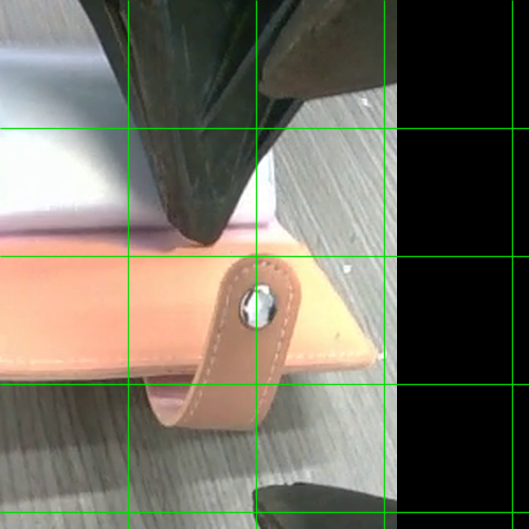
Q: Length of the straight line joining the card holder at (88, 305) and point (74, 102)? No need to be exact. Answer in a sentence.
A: Between the card holder at (88, 305) and point (74, 102), the distance is 7 centimeters.
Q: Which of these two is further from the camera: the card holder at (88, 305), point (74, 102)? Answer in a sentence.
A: In terms of distance to the camera, between the card holder at (88, 305) and point (74, 102) the larger belongs to point (74, 102).
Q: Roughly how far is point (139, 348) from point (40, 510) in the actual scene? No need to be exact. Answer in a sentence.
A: The real-world distance between point (139, 348) and point (40, 510) is approximately 5 centimeters.
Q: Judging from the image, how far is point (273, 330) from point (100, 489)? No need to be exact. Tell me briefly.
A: The estimated distance from point (100, 489) to point (273, 330) is 6 centimeters.
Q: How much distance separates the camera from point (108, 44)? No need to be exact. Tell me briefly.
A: Point (108, 44) lies at roughly 21 centimeters from the camera.
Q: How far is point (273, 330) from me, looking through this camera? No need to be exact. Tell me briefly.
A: Point (273, 330) sits 18 centimeters from the camera.
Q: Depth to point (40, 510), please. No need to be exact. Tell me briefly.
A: Looking through the camera, point (40, 510) is about 19 centimeters away.
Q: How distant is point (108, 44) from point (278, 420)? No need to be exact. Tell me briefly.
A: Point (278, 420) and point (108, 44) are 12 centimeters apart.
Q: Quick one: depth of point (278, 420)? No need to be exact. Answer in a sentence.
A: By my estimate, point (278, 420) is 22 centimeters from the camera.
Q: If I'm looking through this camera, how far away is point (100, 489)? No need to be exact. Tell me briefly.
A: The range from the camera to point (100, 489) is 19 centimeters.
